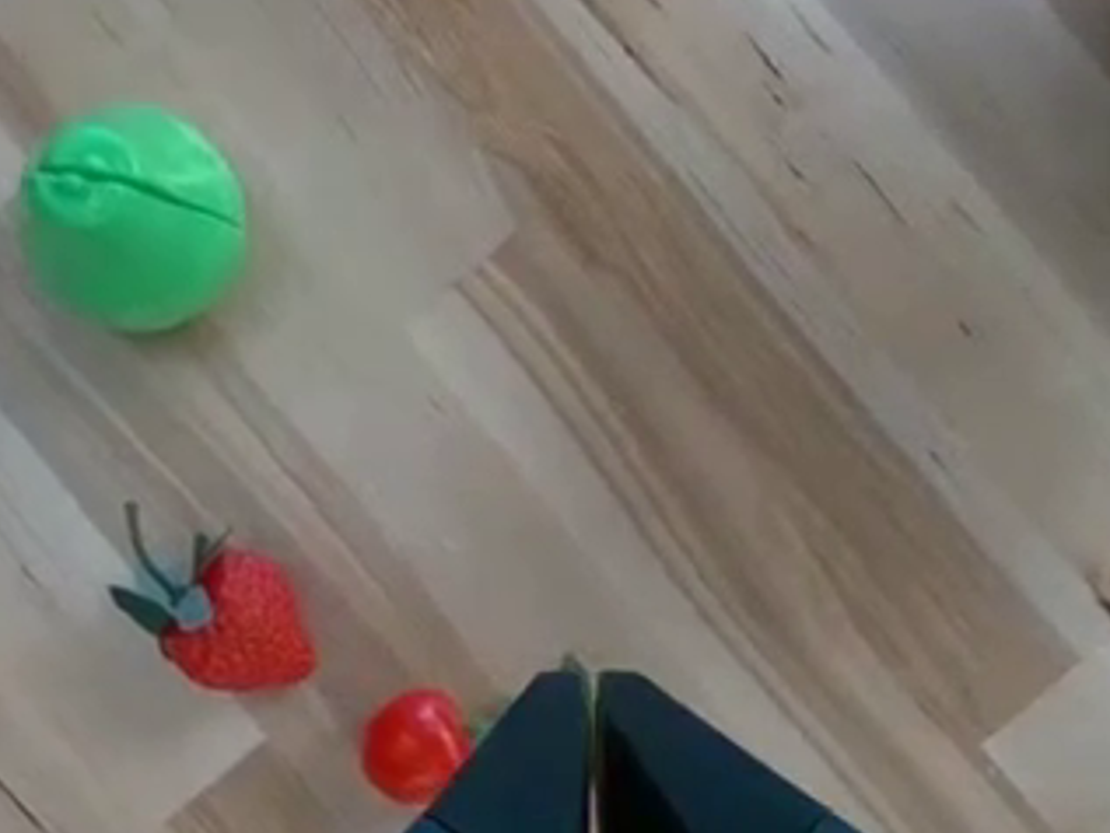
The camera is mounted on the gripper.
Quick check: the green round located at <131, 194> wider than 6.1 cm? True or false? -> false
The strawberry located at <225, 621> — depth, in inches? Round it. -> About 10 in from the camera.
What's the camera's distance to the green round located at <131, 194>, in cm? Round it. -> About 23 cm from the camera.
